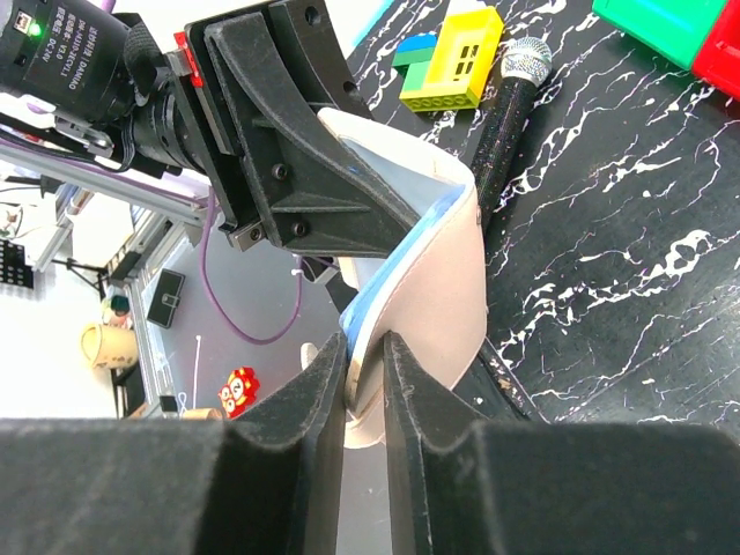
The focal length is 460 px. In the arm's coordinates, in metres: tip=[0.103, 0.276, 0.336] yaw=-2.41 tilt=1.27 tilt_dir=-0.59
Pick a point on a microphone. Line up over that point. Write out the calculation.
Microphone: pixel (527, 58)
Where the gripper would land: (596, 396)
Offset right in the image ≈ -0.004 m
Offset up in the image ≈ 0.326 m
Image right, in the arm's axes = (cos(yaw), sin(yaw)) = (cos(-2.41), sin(-2.41)) = (-0.744, -0.668)
Image up, in the arm's axes = (-sin(yaw), cos(yaw)) = (0.668, -0.744)
Move = offset right × image right + offset up × image up = -0.004 × (-0.744, -0.668) + 0.326 × (0.668, -0.744) = (0.221, -0.240) m
Goal = tip + move = (0.103, 0.276) + (0.221, -0.240) = (0.324, 0.036) m
Distance to move = √(0.221² + (-0.240)²) = 0.326 m
Already lined up (within 0.02 m)? 0.326 ≥ 0.02, so no
